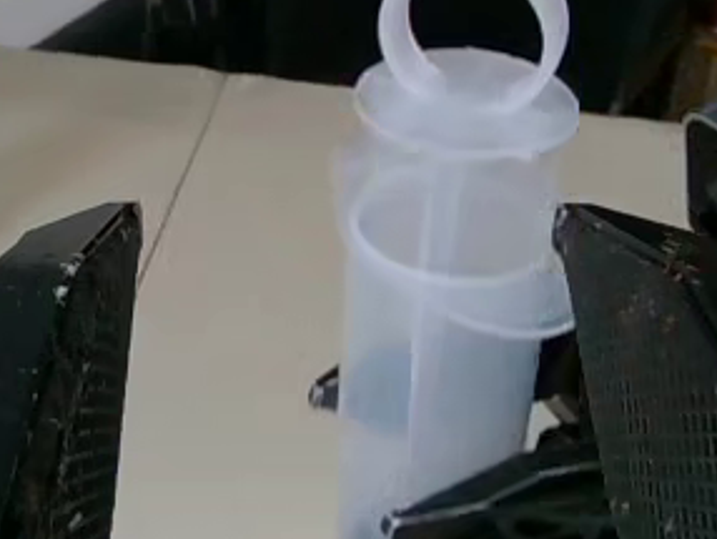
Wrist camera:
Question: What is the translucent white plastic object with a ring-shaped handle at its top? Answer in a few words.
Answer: A large plastic syringe

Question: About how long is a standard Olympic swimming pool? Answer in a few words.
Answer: About 50 metres

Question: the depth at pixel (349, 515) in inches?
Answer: about 9.0 in

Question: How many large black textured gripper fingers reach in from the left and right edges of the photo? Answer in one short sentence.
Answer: There are two large black gripper fingers.

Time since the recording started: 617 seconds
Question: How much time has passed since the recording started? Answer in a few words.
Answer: 617 seconds

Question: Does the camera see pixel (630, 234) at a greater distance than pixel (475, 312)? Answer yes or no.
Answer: no

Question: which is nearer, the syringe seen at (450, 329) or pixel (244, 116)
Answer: the syringe seen at (450, 329)

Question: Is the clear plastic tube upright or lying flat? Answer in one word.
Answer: Upright

